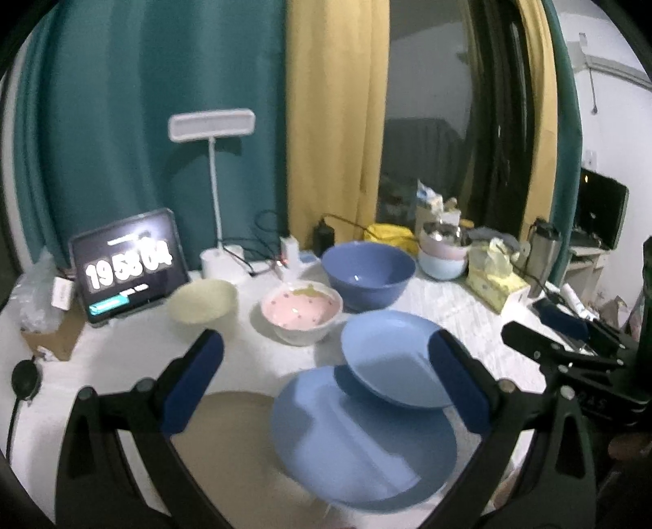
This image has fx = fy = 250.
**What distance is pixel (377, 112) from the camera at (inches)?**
18.6 in from the camera.

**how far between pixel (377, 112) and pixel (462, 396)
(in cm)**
Roughly 55.8 cm.

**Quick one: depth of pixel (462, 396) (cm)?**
Somewhere near 7.5 cm.

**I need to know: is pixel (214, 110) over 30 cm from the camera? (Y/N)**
Y

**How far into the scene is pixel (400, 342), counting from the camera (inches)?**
13.5 in from the camera.

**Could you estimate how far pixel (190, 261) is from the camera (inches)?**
Somewhere near 20.2 in.

